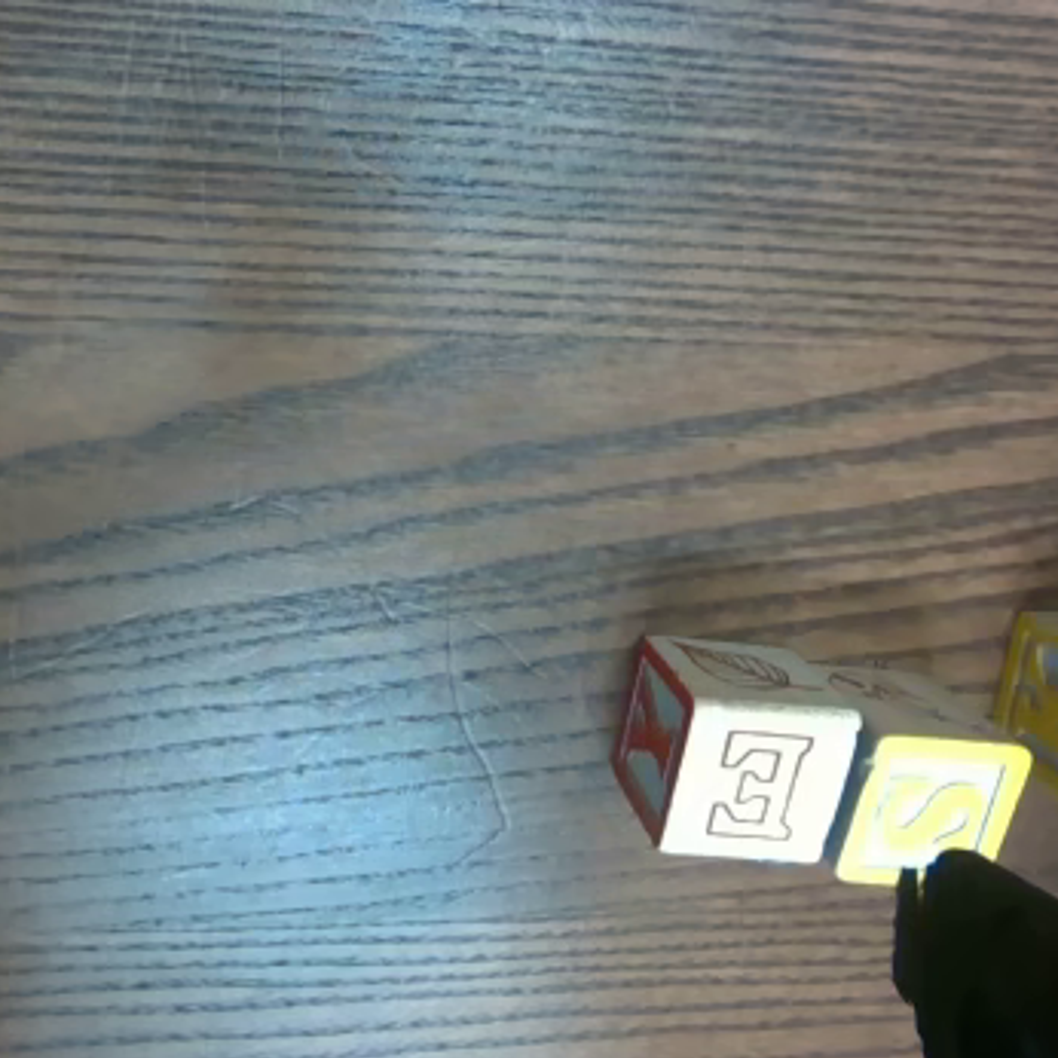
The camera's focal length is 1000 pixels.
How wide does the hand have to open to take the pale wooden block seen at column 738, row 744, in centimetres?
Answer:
Just about 4.0 centimetres.
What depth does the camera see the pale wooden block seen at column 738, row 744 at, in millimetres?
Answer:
I'd say 167 millimetres.
